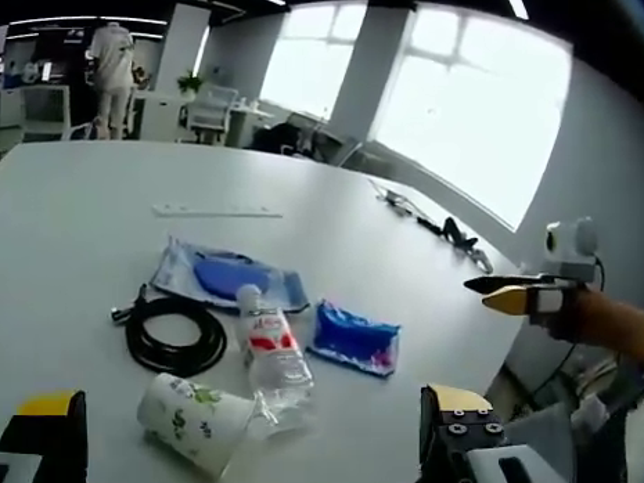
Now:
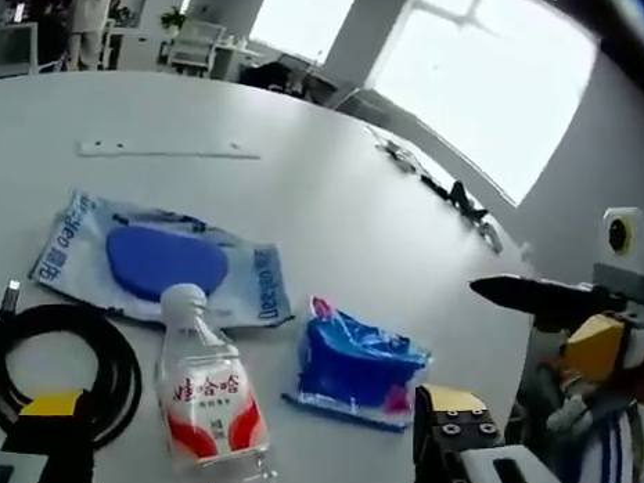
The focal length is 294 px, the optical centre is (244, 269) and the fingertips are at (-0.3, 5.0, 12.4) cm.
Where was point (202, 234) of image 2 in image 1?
[251, 265]
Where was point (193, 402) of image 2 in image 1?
[263, 329]
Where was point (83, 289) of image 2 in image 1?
[186, 291]
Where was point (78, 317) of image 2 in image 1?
[185, 306]
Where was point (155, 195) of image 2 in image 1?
[218, 241]
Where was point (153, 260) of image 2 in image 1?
[225, 277]
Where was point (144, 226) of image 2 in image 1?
[215, 259]
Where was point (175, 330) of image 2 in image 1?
[246, 311]
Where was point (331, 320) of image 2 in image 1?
[334, 312]
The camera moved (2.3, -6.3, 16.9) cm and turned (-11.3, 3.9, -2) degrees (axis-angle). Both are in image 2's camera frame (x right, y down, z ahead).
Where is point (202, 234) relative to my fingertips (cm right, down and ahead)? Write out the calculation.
Match in image 1: (251, 265)
Lens distortion: small
Without the rotation = (251, 265) rotated by (11.3, -3.9, 2) degrees = (232, 206)
Disparity in x = 232 - 202 = 30 px
Pixels from centre = 232 - 244 = -12 px
Depth = (focal length · move right - pixels from centre · move ahead) / disparity = (294 · 2.3 - (-12) · 16.9) / 30 = (676.2 - (-202.8)) / 30 = 879 / 30 = 29.3 cm
Right of the camera = (x - centre x) · depth / focal length = (202 - 244) · 29.3 / 294 = -4.2 cm
Down from the camera = (y - centre y) · depth / focal length = (234 - 269) · 29.3 / 294 = -3.5 cm
From the fingertips = (right, down, depth) - fingertips = (-4.2, -3.5, 29.3) - (-0.3, 5.0, 12.4) = (-3.9, -8.5, 16.9) cm
If I closed now, would that point be between the fingertips? no
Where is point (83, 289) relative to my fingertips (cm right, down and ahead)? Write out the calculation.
Match in image 1: (186, 291)
Lens distortion: too large to triangulate
Depth by eye ≈ 20.2 cm
Right of the camera ≈ -12.5 cm
Down from the camera ≈ 1.6 cm
From the fingertips = (right, down, depth) - fingertips = (-12.5, 1.6, 20.2) - (-0.3, 5.0, 12.4) = (-12.2, -3.4, 7.8) cm
If I closed now, would that point be between the fingertips? no
